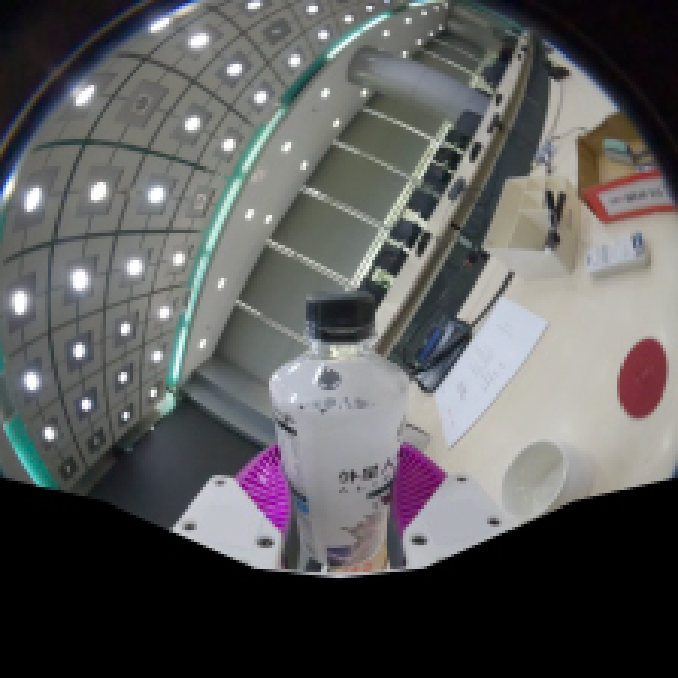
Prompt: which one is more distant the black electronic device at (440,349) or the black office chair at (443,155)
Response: The black office chair.

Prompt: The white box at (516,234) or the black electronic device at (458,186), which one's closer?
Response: The white box.

